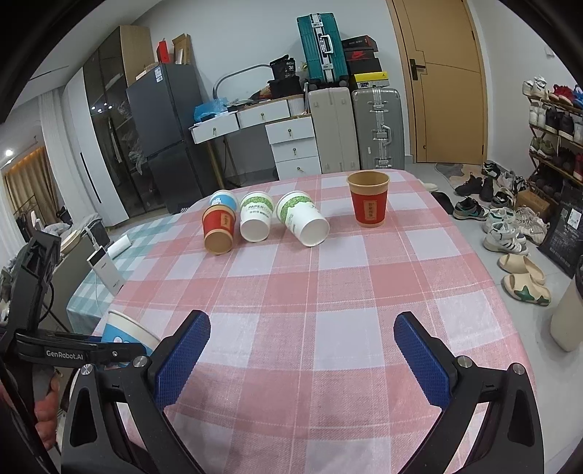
Operator: Is the distance from the camera to the surface at (183, 181) smaller than the distance from the camera to the surface at (394, 213)? (Y/N)
Robot: N.
Operator: So how far away from us is the surface at (308, 424) in this picture? Measure in meters. No need to be exact.
Robot: 0.16 m.
Operator: I'd like the distance from the camera to the surface at (332, 250). Measure in meters. No need to be exact.
Robot: Estimated at 0.36 m.
